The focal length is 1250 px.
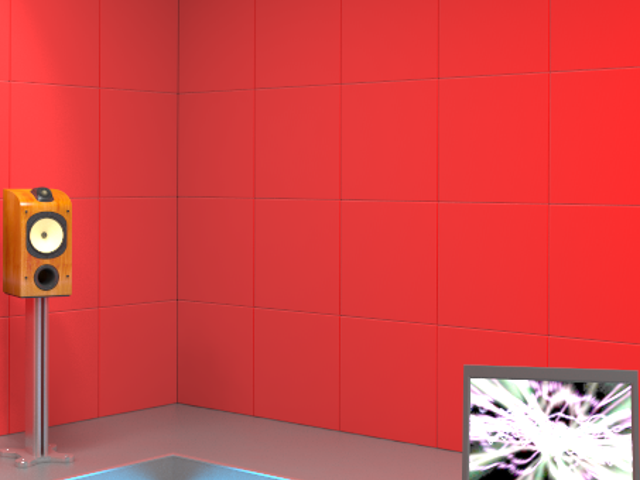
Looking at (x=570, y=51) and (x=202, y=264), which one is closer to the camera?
(x=570, y=51)

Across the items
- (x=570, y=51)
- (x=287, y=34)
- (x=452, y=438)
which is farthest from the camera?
(x=287, y=34)

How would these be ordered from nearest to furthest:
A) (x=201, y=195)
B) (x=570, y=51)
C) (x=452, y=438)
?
(x=570, y=51), (x=452, y=438), (x=201, y=195)

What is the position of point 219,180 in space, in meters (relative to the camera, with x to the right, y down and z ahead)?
(-0.47, -0.28, 5.86)

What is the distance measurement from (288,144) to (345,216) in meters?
0.45

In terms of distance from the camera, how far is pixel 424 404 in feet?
17.0

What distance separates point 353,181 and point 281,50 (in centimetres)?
72

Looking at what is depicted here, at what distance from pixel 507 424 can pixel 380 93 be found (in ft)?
9.58

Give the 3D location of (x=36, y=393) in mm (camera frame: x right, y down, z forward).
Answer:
(-1090, 588, 4800)

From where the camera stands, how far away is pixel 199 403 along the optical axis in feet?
19.6

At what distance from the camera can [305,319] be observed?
5555 millimetres

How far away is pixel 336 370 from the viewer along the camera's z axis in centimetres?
546

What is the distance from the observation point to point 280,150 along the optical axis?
5616 millimetres

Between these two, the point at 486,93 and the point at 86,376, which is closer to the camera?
the point at 486,93

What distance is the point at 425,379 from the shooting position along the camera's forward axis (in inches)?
203

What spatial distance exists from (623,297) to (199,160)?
2.21 metres

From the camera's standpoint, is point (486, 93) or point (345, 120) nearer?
point (486, 93)

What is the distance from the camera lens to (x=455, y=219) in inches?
199

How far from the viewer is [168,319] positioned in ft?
19.8

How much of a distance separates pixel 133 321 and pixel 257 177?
90 cm

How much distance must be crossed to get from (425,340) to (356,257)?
0.48 metres

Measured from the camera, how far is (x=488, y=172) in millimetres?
4941

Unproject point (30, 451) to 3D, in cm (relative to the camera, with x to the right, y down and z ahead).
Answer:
(-112, 82, 484)
